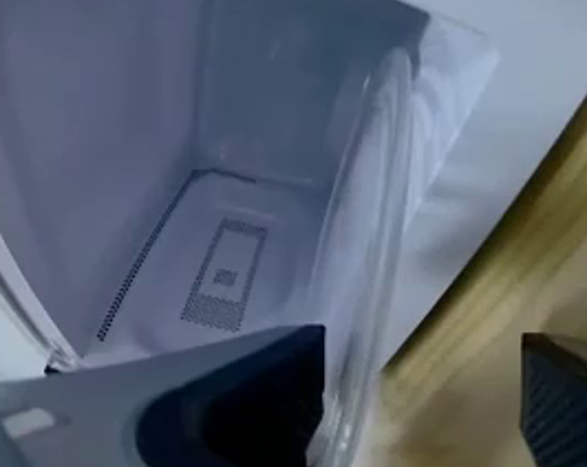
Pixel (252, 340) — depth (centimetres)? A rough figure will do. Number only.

8

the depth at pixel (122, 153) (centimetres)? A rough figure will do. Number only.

30

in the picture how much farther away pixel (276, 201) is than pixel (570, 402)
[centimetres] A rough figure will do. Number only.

37

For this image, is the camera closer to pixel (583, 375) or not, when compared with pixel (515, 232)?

Yes

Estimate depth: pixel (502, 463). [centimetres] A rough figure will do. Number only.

10

